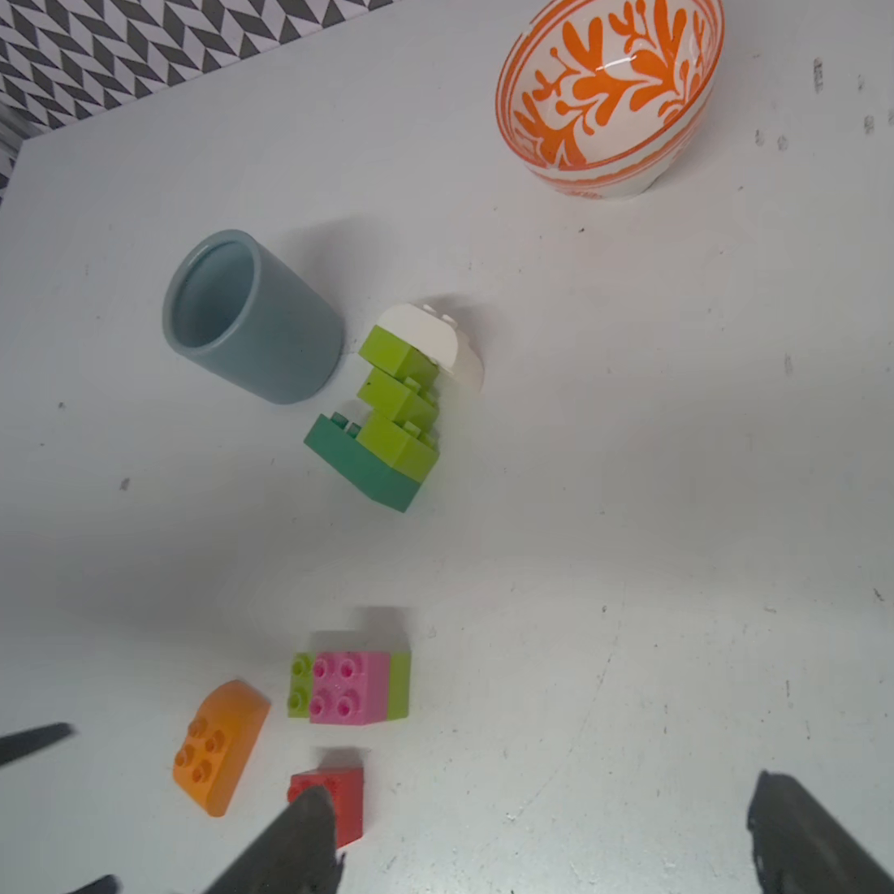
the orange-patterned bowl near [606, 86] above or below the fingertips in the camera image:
above
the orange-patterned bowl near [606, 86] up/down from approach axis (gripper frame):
up: 0.14 metres
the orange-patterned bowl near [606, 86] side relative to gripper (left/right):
right
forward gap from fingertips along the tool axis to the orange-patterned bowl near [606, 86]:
0.31 metres
